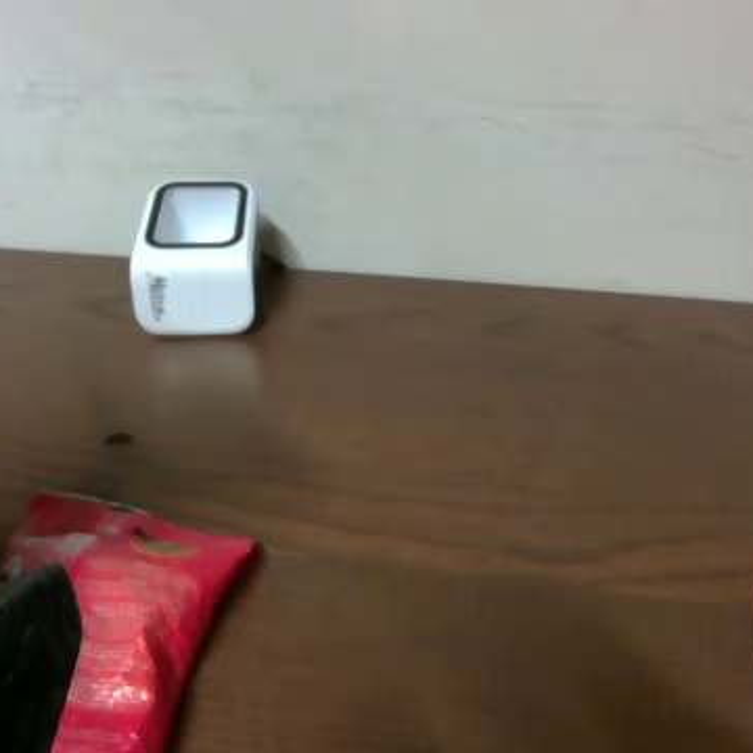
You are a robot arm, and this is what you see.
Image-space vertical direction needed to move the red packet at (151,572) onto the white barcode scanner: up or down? up
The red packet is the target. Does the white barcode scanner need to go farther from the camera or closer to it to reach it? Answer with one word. closer
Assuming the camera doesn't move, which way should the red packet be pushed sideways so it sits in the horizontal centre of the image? right
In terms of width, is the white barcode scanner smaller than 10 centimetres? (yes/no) Yes.
